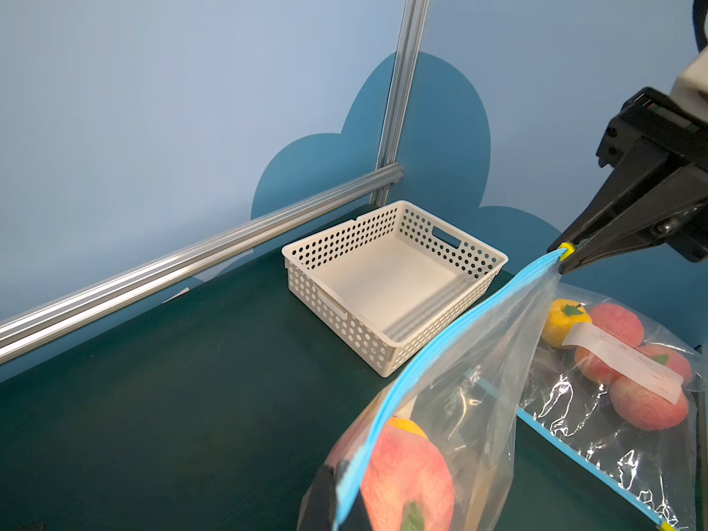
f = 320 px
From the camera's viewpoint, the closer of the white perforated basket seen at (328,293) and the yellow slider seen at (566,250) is the yellow slider.
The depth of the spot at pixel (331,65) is 56.2 centimetres.
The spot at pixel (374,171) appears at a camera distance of 75.4 centimetres.
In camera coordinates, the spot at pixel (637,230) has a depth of 20.6 centimetres.
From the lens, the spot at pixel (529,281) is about 17.9 centimetres away.
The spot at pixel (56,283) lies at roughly 37.3 centimetres from the camera.
